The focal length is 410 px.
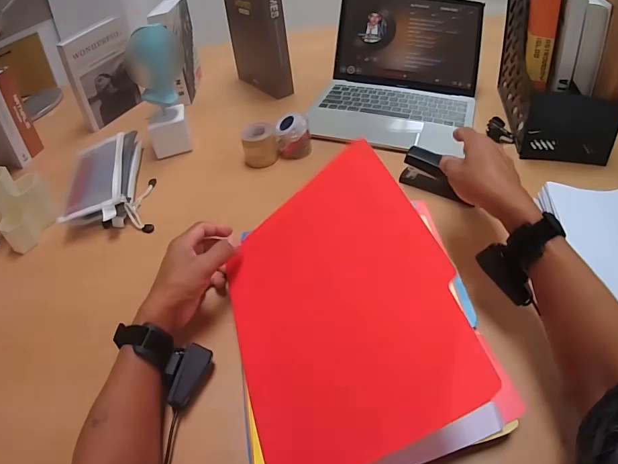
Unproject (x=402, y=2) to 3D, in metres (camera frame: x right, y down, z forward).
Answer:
(0.192, -0.475, 0.747)

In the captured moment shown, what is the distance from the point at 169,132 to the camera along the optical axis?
678 mm

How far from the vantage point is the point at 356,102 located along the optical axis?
757 mm

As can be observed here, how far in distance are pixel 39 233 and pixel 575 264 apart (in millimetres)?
750

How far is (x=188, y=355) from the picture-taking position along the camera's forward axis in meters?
0.40

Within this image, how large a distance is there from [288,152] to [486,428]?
0.50m

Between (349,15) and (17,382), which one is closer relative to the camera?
(17,382)

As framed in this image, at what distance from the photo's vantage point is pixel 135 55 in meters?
0.69

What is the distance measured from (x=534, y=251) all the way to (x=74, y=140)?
908 millimetres

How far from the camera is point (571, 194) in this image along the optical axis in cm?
49.1

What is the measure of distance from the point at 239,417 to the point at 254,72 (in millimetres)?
700

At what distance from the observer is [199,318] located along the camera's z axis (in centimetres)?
47.3

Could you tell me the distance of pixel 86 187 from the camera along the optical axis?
591 millimetres

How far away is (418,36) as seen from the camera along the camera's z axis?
2.462 feet

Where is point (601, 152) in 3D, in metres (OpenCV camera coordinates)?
(0.496, -0.130, 0.562)

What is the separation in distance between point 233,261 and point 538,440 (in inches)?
15.35

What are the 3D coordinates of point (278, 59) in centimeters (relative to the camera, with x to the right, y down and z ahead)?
(-6.3, -34.3, 77.4)

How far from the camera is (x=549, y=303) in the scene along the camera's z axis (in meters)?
0.32

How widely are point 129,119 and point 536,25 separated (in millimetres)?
818
